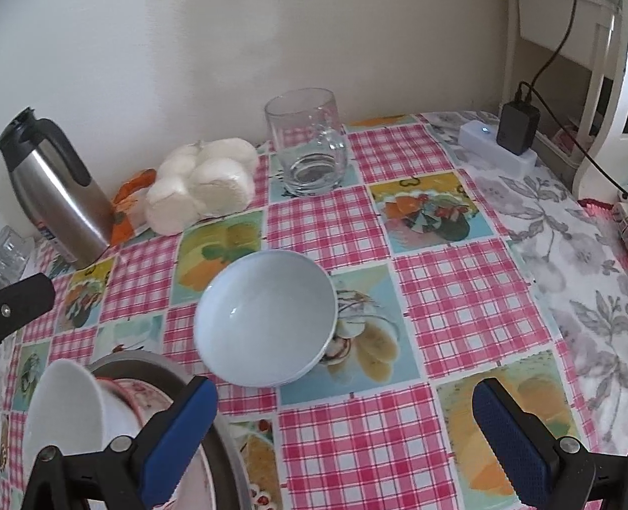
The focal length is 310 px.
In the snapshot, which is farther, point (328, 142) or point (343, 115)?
point (343, 115)

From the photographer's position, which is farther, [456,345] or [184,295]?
[184,295]

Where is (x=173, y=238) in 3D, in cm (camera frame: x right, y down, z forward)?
(-19.1, -2.6, 38.8)

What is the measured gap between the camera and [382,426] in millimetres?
199

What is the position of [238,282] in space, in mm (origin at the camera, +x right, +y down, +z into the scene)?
(-64, 23, 258)

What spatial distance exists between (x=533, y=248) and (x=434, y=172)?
6.29 inches

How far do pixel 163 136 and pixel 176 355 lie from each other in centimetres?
41.3

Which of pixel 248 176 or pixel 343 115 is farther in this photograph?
pixel 343 115

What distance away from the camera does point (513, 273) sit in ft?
0.834

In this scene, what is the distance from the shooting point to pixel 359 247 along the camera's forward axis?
307 mm

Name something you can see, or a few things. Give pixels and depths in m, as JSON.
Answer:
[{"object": "plate", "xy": [197, 501], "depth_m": 0.153}, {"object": "loose bowl", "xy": [264, 316], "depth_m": 0.249}]

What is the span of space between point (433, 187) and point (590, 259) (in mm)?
211

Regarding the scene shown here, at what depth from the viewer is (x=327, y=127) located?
0.995ft

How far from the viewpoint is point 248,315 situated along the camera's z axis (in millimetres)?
252

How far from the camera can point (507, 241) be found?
27.8cm

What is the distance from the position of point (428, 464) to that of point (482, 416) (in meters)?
0.131

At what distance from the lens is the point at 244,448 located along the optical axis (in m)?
0.207

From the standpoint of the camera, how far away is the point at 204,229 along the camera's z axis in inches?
14.91
